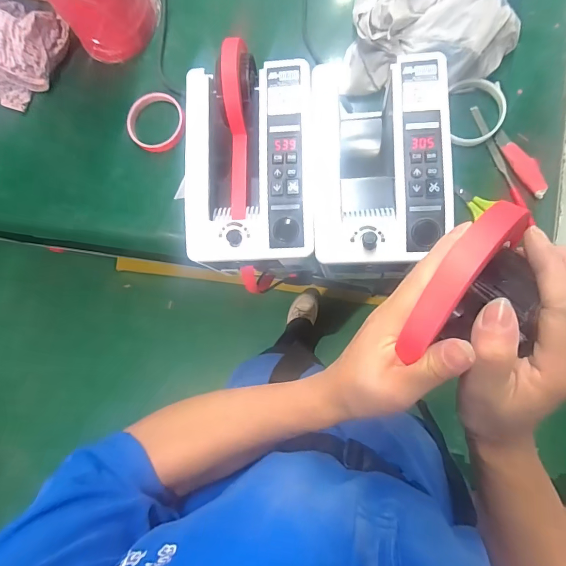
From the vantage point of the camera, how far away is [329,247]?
37.0 centimetres

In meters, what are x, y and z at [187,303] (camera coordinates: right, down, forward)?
(-0.403, 0.084, 1.605)

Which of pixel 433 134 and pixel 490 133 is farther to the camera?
pixel 490 133

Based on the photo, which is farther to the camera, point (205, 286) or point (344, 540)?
point (205, 286)

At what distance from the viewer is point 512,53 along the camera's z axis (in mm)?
483

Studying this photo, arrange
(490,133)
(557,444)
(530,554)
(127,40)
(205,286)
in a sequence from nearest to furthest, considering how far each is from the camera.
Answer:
(530,554) < (490,133) < (127,40) < (557,444) < (205,286)

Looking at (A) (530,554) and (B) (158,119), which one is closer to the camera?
(A) (530,554)

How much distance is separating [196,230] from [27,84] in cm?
43.2

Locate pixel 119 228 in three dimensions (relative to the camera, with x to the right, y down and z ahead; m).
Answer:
(-0.253, -0.085, 0.581)

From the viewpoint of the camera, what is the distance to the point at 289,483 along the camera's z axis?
0.723 feet

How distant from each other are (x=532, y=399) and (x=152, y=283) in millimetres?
1429

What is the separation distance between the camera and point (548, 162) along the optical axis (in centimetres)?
47.3

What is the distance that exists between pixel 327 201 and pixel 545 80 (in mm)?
373

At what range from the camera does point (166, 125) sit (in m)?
0.550

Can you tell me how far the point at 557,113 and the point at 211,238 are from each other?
0.470 m

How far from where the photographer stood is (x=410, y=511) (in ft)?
0.764

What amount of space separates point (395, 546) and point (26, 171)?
2.120 feet

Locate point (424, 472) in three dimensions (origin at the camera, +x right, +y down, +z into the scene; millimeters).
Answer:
(134, 178, 356)

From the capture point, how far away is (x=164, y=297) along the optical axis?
151.8 cm

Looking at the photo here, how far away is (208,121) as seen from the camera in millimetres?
393

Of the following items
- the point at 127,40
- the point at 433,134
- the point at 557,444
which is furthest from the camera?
the point at 557,444

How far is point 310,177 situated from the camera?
0.369 metres

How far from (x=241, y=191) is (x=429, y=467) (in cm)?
33.2
